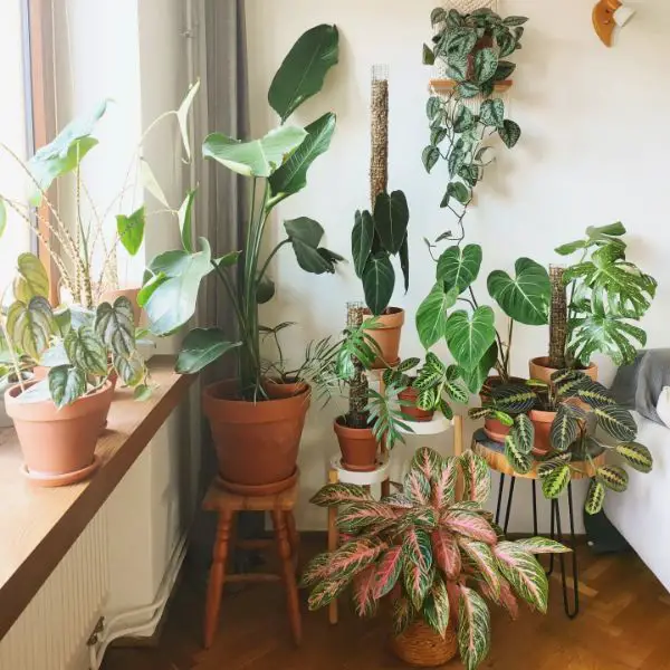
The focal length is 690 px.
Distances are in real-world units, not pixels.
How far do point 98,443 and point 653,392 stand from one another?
1.75 m

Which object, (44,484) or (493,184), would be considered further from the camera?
(493,184)

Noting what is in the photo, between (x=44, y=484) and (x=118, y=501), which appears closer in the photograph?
(x=44, y=484)

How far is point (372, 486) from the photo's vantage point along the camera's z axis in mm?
2570

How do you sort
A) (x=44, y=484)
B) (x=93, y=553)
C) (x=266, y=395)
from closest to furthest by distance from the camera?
(x=44, y=484) < (x=93, y=553) < (x=266, y=395)

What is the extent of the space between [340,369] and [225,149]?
0.81 meters

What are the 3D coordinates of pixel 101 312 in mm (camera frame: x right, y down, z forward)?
(-368, -36, 1078)

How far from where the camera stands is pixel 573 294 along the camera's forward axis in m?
2.09

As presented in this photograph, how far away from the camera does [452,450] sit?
2.54 m

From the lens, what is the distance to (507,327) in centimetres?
247

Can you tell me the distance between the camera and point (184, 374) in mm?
1748

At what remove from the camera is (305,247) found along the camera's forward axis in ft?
6.59

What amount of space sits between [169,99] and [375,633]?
1675mm

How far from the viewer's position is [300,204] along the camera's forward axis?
2398mm

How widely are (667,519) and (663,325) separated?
0.77m

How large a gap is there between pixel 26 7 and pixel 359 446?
4.76 ft

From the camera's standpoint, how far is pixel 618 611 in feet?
7.10

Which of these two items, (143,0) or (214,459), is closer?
(143,0)

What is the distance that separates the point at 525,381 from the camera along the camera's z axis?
2.15 m

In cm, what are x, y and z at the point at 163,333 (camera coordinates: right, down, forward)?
(-32, 0, 129)

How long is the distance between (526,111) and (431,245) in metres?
0.56

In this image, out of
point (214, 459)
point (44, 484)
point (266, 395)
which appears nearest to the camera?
point (44, 484)

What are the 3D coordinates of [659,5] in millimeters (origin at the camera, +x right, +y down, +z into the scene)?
(1094, -1112, 2311)
